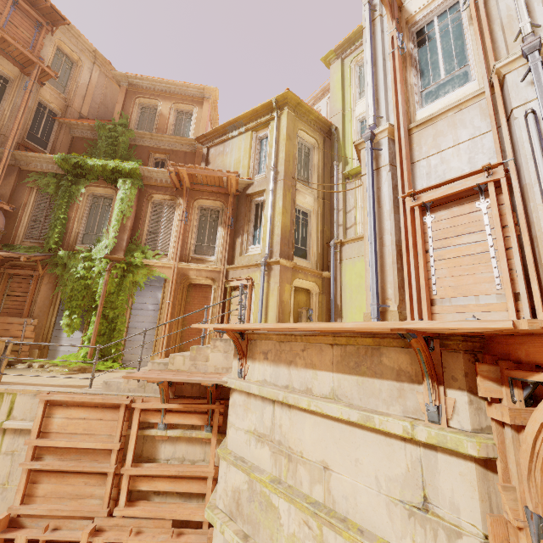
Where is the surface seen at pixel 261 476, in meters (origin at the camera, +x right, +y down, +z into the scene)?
(-0.15, 3.14, 4.16)

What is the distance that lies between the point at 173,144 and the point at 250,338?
1556 cm

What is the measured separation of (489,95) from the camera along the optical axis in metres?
4.78

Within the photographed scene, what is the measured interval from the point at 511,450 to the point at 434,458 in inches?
28.3

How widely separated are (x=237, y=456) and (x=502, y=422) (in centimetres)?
401

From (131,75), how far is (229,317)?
16.4m

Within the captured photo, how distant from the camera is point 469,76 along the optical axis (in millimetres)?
5801

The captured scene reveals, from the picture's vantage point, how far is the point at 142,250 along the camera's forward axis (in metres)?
12.6

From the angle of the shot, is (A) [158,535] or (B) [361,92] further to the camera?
(B) [361,92]

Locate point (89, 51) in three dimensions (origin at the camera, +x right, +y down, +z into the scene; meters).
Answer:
(-11.48, -13.89, 17.12)

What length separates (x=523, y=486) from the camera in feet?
7.04

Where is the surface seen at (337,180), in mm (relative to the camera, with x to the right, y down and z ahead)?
(3393, -4706, 14008)

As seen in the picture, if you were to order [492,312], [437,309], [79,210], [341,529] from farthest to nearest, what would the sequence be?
[79,210]
[437,309]
[492,312]
[341,529]

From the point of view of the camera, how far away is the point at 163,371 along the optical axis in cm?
616

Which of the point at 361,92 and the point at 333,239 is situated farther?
the point at 361,92

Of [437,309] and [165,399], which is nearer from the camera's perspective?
[437,309]

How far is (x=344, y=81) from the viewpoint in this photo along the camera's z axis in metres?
15.6

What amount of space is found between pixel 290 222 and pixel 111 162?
29.0ft

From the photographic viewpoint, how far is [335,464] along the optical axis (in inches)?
137

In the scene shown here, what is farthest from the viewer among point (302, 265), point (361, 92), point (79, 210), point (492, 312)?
point (361, 92)

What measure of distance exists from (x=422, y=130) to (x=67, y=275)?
44.6 feet

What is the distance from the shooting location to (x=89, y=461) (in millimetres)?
5703

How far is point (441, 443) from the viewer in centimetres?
257
